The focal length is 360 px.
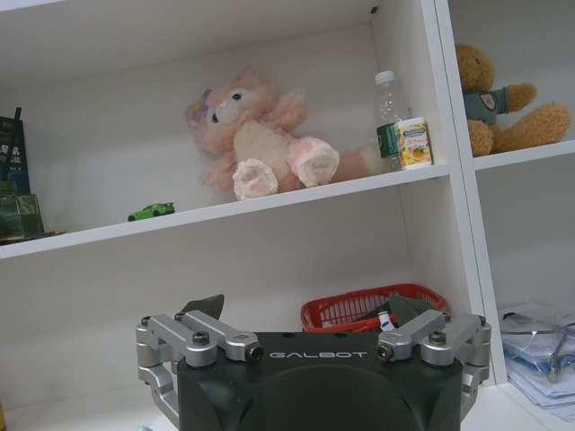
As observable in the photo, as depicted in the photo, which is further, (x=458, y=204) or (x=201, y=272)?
(x=201, y=272)

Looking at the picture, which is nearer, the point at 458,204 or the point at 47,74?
the point at 458,204

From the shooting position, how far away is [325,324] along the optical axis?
743 millimetres

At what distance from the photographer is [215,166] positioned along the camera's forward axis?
666mm

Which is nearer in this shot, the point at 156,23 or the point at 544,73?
the point at 156,23

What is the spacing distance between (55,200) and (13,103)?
0.218 meters

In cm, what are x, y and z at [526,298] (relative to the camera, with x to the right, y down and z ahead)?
(52.1, 17.2, 76.9)

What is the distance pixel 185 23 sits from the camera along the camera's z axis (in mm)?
608

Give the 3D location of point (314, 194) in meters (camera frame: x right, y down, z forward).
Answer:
(0.037, -0.038, 0.515)

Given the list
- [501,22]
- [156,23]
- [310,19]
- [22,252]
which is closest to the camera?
[22,252]

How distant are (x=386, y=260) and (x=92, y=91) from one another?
0.720m

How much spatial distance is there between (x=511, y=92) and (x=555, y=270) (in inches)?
15.79

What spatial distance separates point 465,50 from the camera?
656 mm

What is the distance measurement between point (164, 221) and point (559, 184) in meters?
0.805

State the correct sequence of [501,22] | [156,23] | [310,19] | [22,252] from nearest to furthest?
[22,252] → [156,23] → [310,19] → [501,22]

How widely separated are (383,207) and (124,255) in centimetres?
56.2

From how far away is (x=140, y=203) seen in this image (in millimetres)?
749

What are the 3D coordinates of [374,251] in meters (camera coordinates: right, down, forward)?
(0.183, 0.068, 0.759)

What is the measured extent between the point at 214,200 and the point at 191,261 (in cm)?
13.9

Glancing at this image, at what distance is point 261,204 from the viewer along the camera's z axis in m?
0.514

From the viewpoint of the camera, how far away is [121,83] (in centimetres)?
73.6

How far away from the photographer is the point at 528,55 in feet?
2.443

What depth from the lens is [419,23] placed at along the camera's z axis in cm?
52.5
